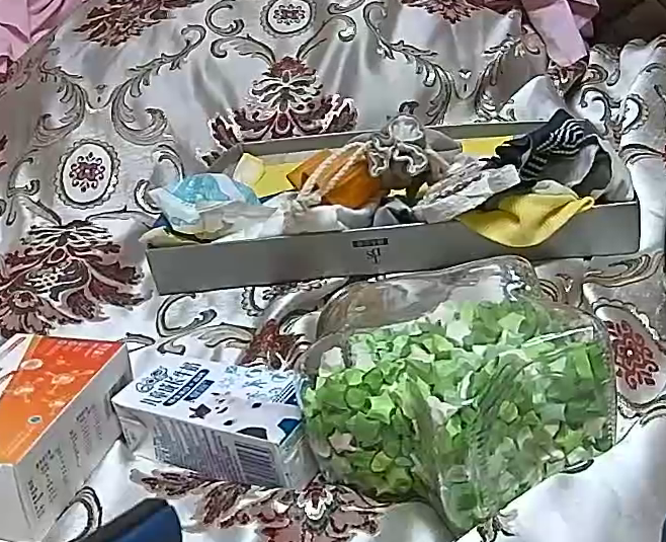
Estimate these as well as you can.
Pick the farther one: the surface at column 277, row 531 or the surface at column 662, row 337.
surface at column 662, row 337
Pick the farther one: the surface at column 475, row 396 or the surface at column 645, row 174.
surface at column 645, row 174
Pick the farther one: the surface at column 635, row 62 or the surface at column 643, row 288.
surface at column 635, row 62
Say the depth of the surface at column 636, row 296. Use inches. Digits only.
15.8
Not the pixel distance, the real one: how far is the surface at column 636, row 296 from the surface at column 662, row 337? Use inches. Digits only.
1.6
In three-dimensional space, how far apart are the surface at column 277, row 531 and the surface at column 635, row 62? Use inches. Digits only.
25.9
